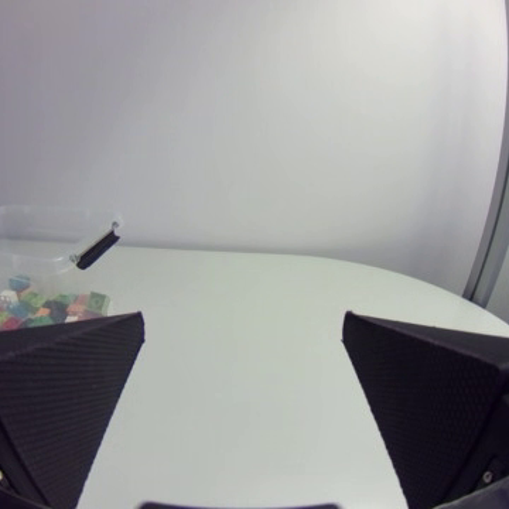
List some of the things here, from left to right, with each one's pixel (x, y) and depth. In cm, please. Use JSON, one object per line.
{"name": "colorful cube", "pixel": [17, 283], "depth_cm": 33.3}
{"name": "colorful cube", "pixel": [31, 300], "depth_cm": 34.4}

